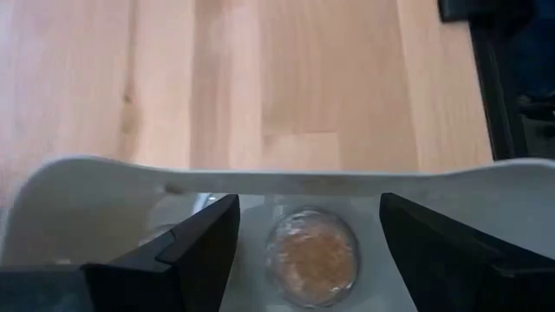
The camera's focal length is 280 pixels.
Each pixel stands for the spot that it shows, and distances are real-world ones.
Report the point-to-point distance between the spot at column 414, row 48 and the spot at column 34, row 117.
10.4 inches
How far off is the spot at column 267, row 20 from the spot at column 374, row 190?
5.4 inches
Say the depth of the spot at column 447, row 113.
7.1 inches
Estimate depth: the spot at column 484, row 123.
7.0 inches
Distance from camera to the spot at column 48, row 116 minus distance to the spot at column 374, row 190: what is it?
1.2 inches
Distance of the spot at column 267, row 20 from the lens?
7.8 inches
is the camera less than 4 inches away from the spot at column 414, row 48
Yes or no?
no
